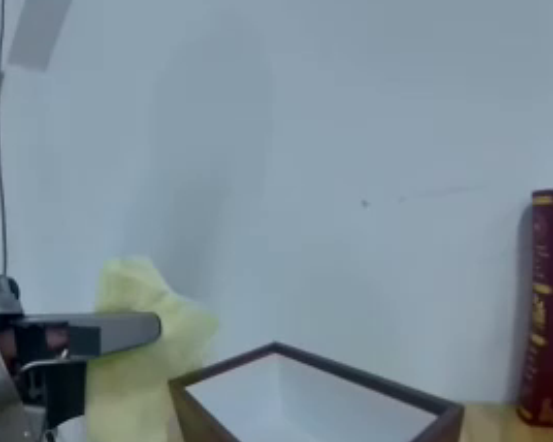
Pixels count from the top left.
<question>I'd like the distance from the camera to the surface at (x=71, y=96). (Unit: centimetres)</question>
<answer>60.5 cm.</answer>
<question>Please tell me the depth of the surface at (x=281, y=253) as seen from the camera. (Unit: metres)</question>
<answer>0.408 m.</answer>
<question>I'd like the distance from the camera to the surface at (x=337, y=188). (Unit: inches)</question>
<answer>15.1 in.</answer>
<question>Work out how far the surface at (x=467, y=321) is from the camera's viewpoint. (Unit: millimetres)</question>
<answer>315 mm.</answer>
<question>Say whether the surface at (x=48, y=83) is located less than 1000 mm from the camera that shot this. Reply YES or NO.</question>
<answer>YES.</answer>
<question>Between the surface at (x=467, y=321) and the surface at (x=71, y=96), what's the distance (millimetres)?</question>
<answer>799 mm.</answer>
